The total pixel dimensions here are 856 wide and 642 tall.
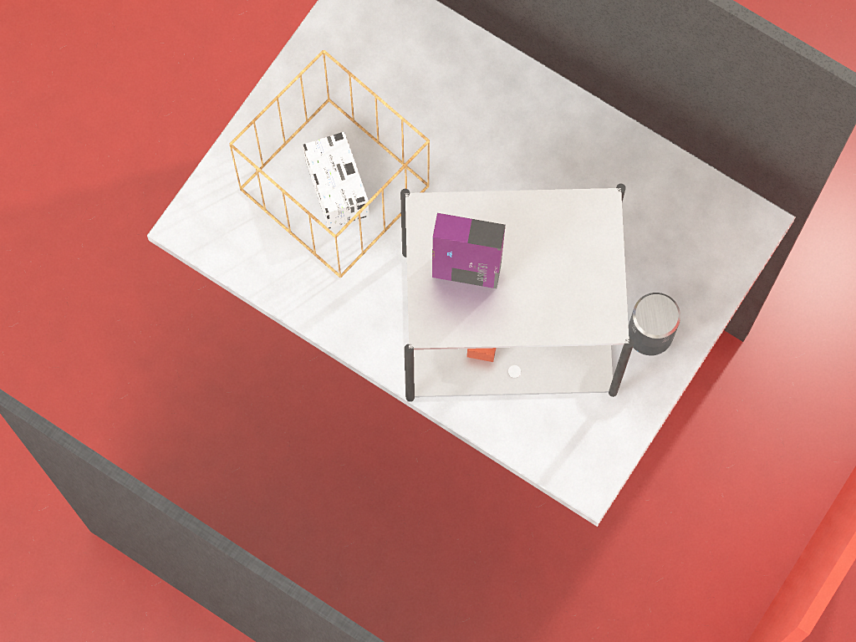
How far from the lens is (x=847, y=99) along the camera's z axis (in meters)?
3.314

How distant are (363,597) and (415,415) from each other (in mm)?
381

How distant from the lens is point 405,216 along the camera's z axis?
331.9 centimetres

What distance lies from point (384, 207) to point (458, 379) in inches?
11.61

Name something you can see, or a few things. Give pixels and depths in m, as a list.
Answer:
- box (467, 250): 3.138 m

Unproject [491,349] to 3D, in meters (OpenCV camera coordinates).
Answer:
(0.099, 0.044, 3.512)

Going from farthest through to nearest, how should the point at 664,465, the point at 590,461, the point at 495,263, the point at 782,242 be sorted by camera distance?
the point at 664,465 > the point at 782,242 > the point at 590,461 > the point at 495,263

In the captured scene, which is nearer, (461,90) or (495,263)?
(495,263)

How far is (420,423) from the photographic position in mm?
4500

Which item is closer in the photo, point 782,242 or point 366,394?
point 782,242

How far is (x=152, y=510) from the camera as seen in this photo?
3.399 metres

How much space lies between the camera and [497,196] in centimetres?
332.7

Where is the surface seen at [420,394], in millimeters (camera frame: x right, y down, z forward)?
(-12, 116, 3536)

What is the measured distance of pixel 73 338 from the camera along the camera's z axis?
14.917 ft

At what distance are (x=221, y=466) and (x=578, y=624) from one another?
772mm

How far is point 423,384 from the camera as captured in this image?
3.541 metres

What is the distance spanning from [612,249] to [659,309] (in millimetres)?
205

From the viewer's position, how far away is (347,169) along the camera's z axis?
3.563 m
